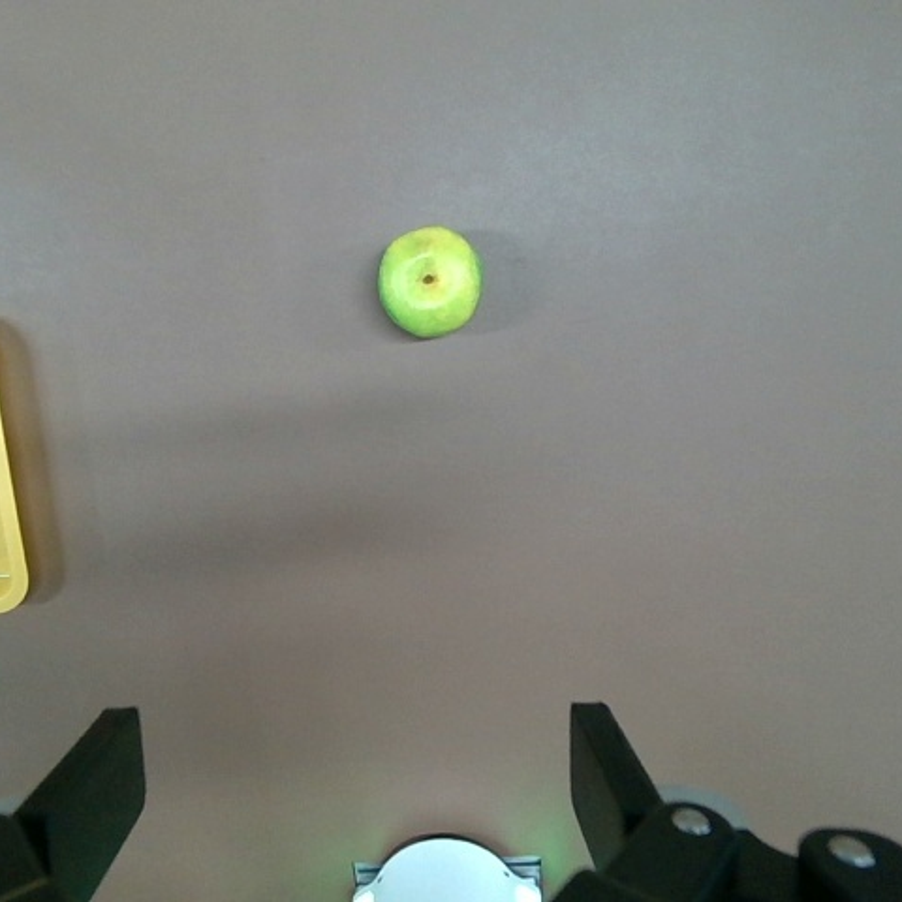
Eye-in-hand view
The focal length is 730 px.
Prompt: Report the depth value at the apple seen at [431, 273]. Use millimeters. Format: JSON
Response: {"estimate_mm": 524}

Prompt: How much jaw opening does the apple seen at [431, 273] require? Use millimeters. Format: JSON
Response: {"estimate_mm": 75}

